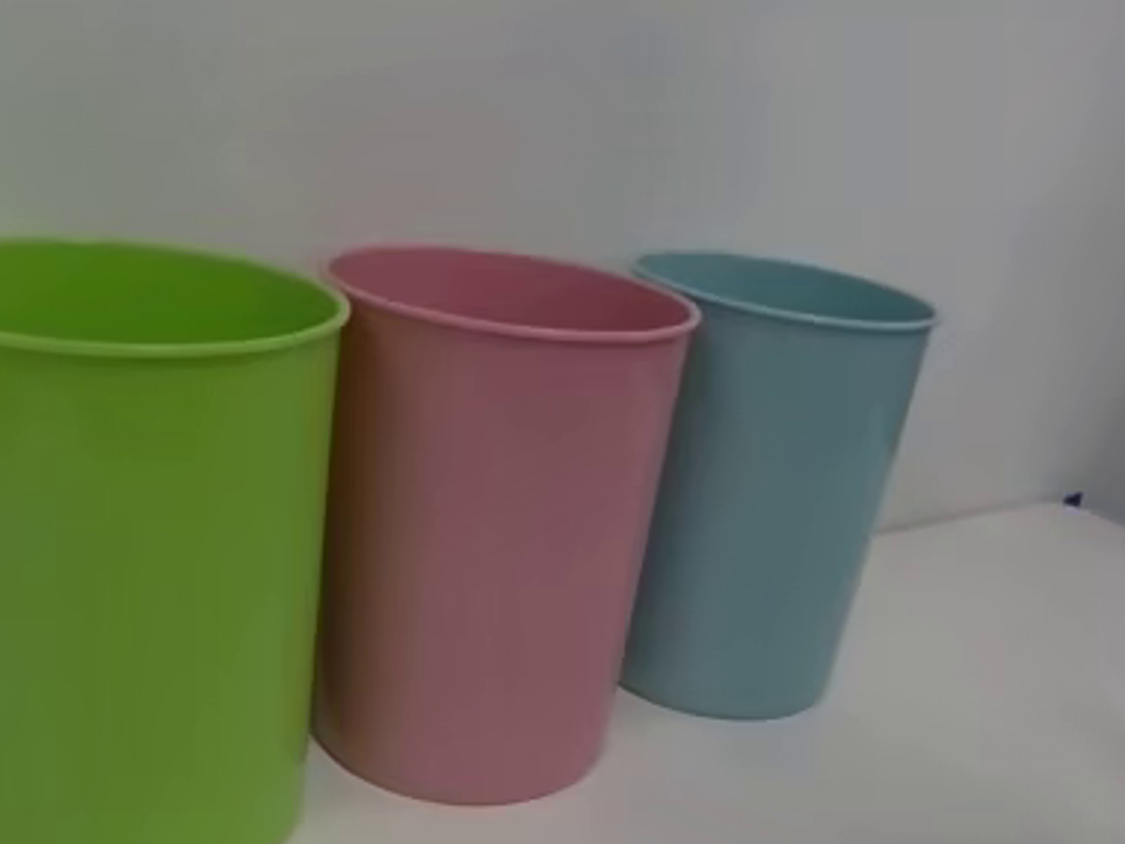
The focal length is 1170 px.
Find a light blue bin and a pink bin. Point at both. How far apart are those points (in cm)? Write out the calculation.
Light blue bin: at (786, 424), depth ≈ 57.1 cm
Pink bin: at (495, 472), depth ≈ 46.6 cm
Difference across the image ≈ 14.0 cm
Depth difference = 57.1 - 46.6 = 10.5 cm
Distance = √(difference across the image² + depth difference²) = √(14.0² + 10.5²) = 17.5 cm
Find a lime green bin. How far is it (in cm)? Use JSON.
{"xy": [105, 531], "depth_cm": 38.2}
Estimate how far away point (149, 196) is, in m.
0.504
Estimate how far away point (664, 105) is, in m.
0.642
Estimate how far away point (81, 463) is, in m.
0.369
